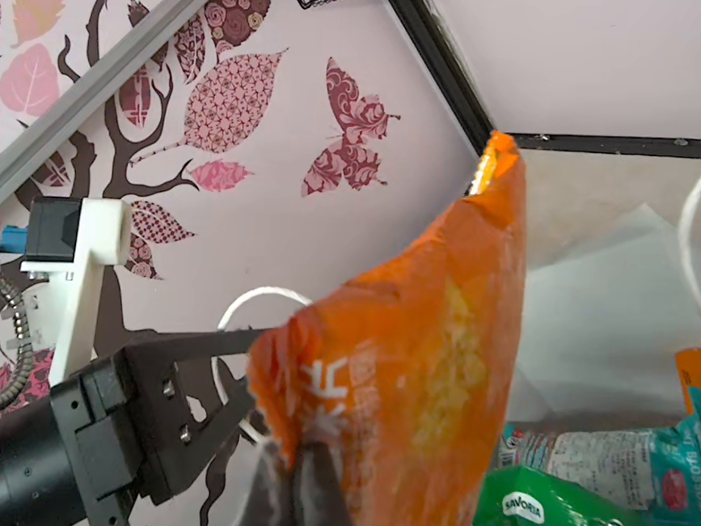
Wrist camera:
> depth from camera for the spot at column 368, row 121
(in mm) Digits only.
749
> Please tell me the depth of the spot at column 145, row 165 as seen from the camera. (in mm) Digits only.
581
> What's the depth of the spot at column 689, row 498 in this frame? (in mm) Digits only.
315
